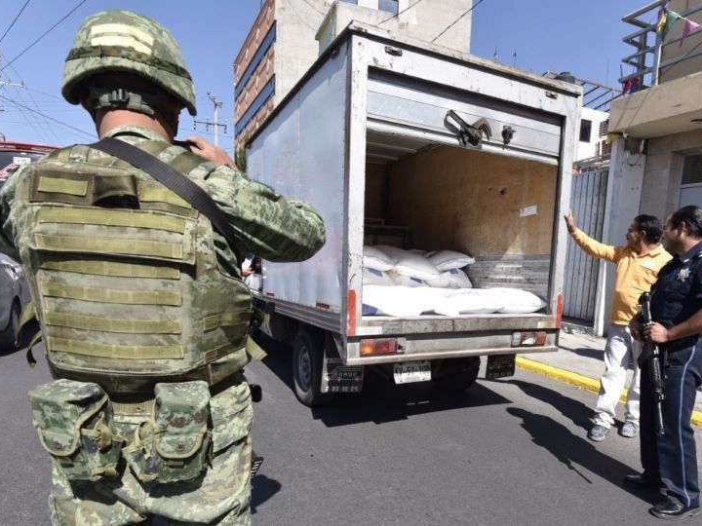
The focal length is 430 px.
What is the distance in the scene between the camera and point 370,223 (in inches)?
240

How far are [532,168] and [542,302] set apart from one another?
50.9 inches

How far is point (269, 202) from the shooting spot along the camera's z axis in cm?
129

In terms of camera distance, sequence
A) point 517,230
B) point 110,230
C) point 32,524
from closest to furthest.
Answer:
point 110,230 → point 32,524 → point 517,230

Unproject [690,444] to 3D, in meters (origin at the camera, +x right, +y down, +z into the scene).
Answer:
(1.93, 1.03, 2.27)

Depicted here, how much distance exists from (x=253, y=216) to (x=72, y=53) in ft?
2.33

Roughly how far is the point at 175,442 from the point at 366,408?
2.85m

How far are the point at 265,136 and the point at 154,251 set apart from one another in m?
4.08

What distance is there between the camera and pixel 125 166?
1166 millimetres

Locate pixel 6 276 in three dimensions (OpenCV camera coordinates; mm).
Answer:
(-4006, 152, 5357)

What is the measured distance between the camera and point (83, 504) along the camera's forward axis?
1.25 metres

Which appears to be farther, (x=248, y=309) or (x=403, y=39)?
(x=403, y=39)

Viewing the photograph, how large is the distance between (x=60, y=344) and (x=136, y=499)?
0.47m

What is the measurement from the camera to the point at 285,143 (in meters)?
4.21

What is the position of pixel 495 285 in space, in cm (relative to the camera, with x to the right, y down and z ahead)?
(153, 24, 437)

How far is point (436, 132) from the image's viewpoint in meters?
3.16

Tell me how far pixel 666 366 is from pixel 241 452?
2463 mm

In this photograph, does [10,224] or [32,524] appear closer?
[10,224]

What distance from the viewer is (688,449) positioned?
7.45ft

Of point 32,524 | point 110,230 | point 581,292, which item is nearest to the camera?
point 110,230

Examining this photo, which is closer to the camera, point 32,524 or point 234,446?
point 234,446

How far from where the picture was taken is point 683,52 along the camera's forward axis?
6468mm

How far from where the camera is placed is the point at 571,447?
10.3 feet
